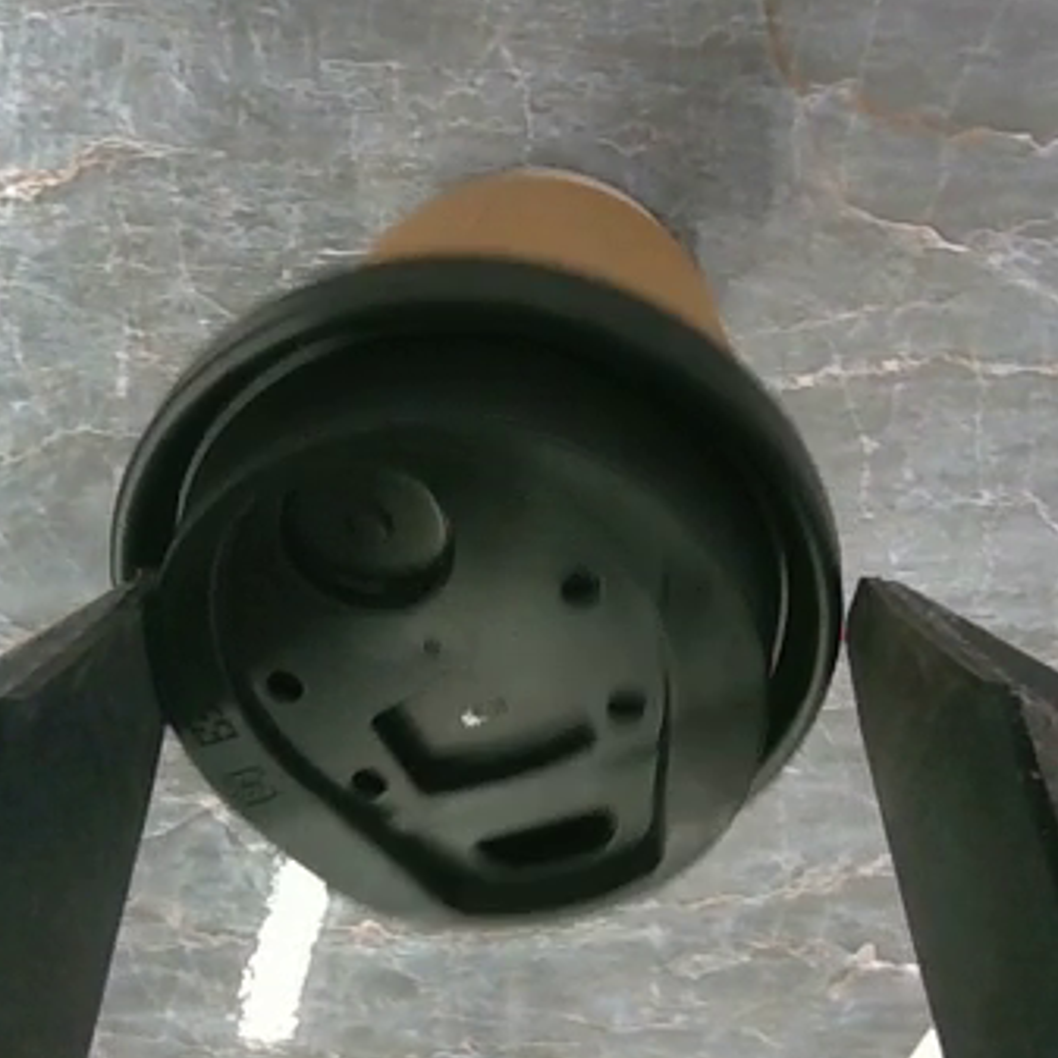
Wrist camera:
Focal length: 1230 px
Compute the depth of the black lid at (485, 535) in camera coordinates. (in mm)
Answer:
Depth: 130 mm.
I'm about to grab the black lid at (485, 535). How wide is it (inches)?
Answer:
3.2 in wide.
